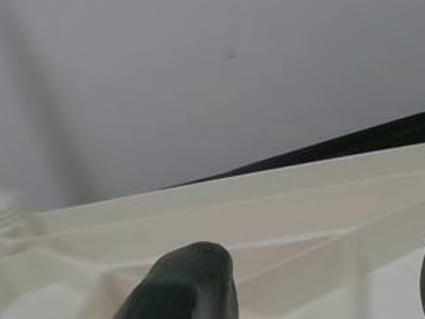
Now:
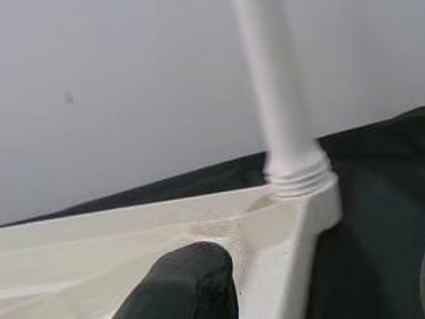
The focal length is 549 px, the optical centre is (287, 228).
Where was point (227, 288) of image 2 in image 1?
on the gripper
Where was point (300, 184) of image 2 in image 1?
out of view
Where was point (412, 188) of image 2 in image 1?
out of view
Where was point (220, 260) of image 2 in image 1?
on the gripper
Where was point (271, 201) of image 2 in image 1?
out of view
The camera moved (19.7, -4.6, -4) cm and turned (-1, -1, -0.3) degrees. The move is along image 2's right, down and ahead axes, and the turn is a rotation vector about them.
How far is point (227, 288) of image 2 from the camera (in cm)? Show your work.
Match in image 1: it moves with the camera, so can't triangulate
Depth by eye ≈ 9.1 cm
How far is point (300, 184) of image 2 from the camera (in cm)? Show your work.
Match in image 1: out of view, so can't triangulate
Depth by eye ≈ 41.0 cm
